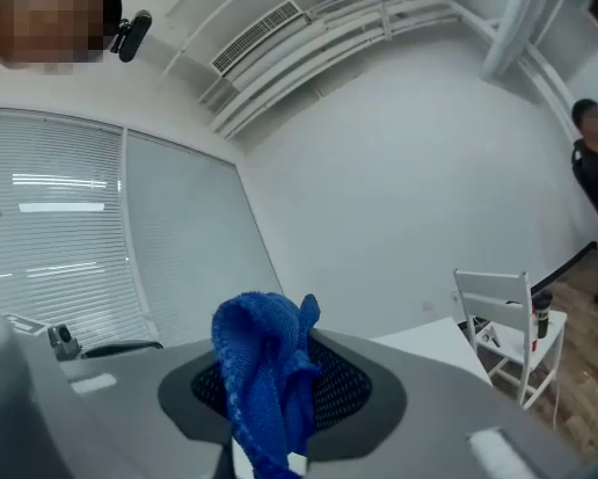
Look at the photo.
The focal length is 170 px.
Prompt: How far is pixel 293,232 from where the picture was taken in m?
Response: 1.66 m

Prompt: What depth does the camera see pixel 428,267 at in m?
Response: 1.25 m

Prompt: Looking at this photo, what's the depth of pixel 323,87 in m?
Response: 1.49 m

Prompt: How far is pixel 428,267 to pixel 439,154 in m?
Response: 0.92 m

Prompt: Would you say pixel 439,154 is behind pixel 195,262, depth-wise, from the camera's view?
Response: yep

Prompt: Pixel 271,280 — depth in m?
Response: 1.45 m

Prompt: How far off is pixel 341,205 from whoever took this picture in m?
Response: 1.48 m

